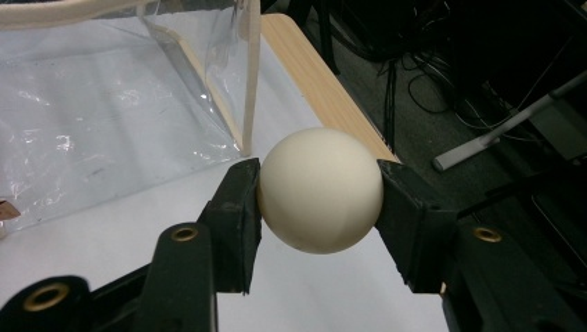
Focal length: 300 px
The cream-white ball located at <319, 188> appears at a camera distance of 84 millimeters.
The point at <121, 109> appears at a camera distance of 352 millimeters.
The point at <544, 24> appears at a camera distance of 1056 millimeters.
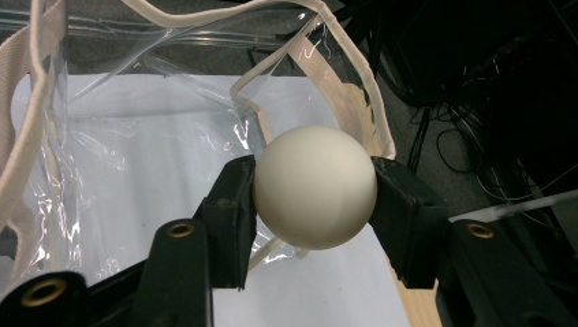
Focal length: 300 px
The white ball located at <314, 185> appears at a camera distance of 85 millimeters.
The point at <444, 29> appears at a camera distance of 1286 millimeters.
The point at <298, 55> appears at a camera distance of 311 millimeters.
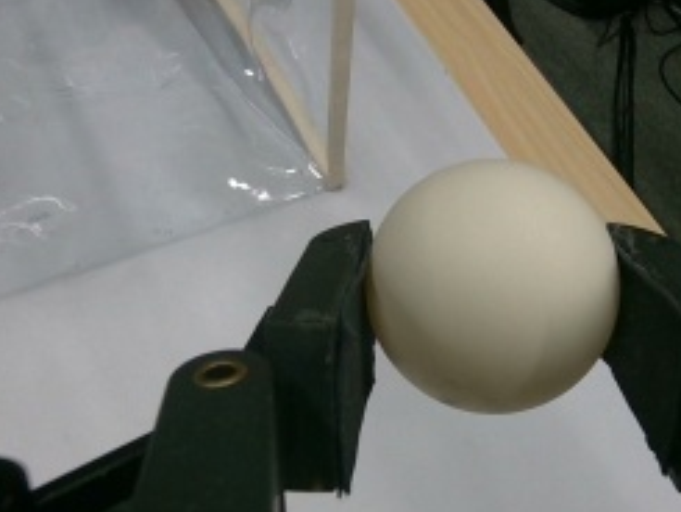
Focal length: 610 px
The cream-white ball located at <490, 285> appears at a camera distance of 81 millimeters.
The point at <20, 148> appears at a camera distance of 360 millimeters.
The point at <418, 15> appears at a camera distance of 484 millimeters.
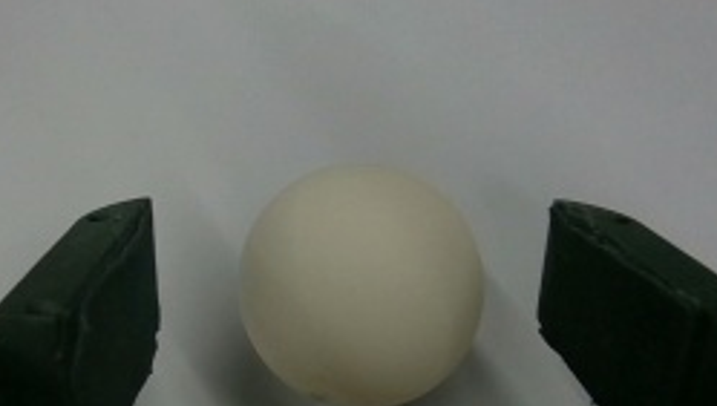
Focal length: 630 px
The white ball located at <358, 289> appears at a camera distance of 88 millimeters.
The point at <629, 387> appears at a camera distance of 81 millimeters.
The point at <107, 148> appears at a camera distance of 130 millimeters.
